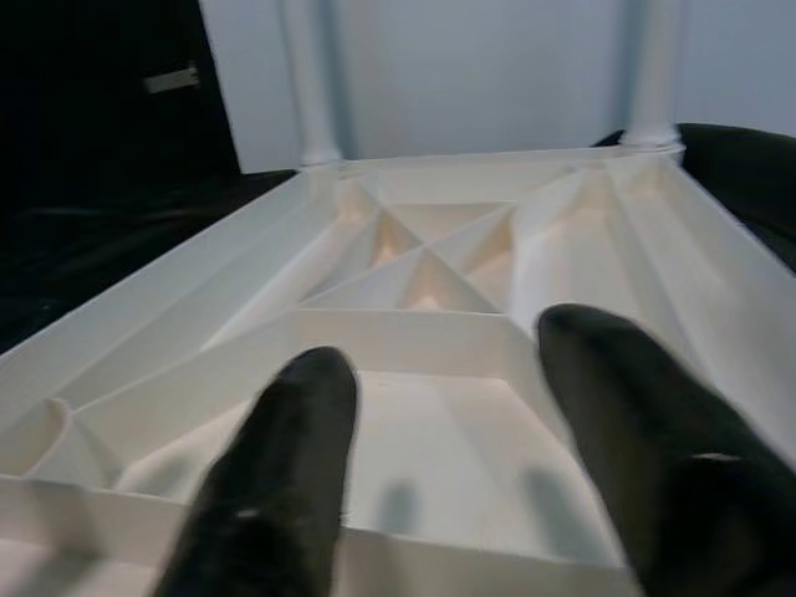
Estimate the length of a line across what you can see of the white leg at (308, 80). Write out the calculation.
Physical size ≈ 3.9 cm
Opposite edges: (292, 83), (328, 78)
Apparent size = √((328 − 292)² + (83 − 78)²) = 36 px
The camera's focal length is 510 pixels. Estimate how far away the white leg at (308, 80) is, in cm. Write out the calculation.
Depth = focal length × physical size / apparent size = 510 × 3.9 / 36 = 55.2 cm
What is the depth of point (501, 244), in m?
0.36
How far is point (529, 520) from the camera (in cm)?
16.6
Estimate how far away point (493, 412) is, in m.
0.22
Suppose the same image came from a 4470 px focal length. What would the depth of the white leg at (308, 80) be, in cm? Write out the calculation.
Depth = focal length × physical size / apparent size = 4470 × 3.9 / 36 = 484.2 cm
